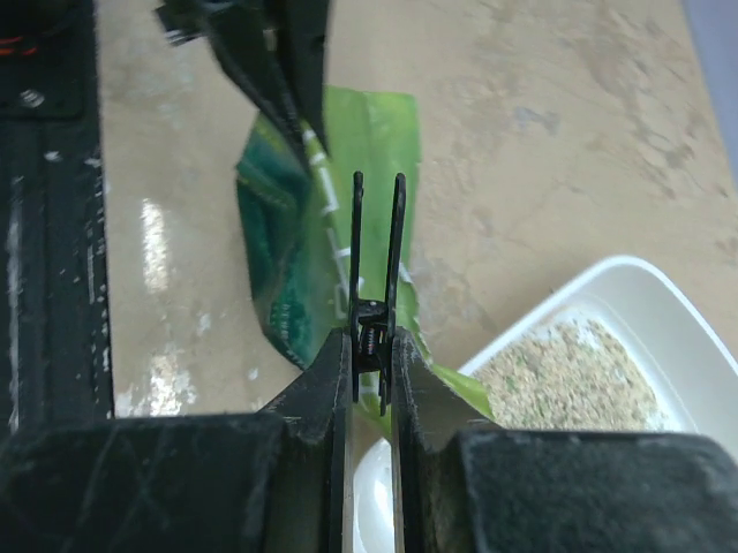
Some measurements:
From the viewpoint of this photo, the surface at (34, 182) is 0.37 m away.
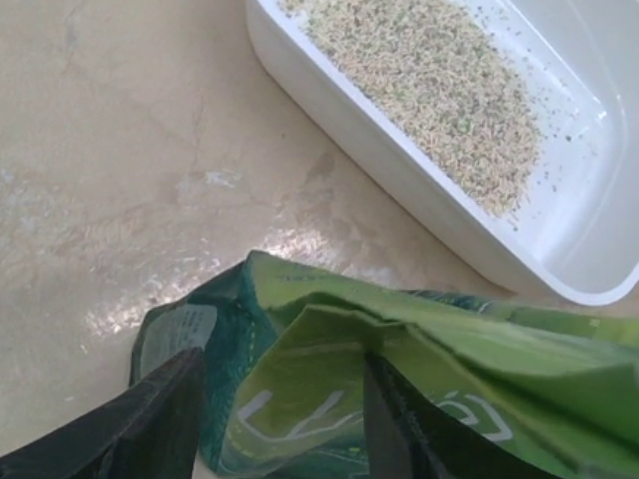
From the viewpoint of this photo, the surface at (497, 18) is 0.52 m away.
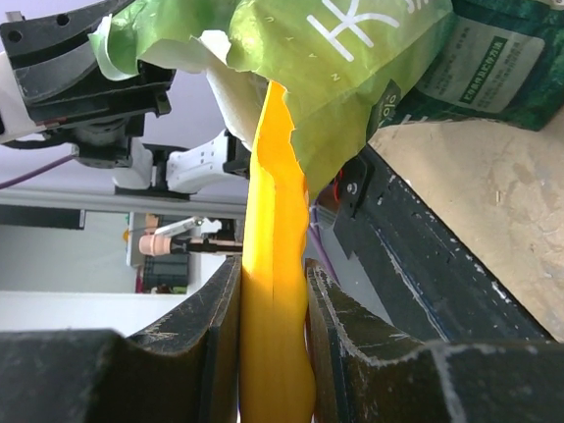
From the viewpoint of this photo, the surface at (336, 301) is 0.10 m away.
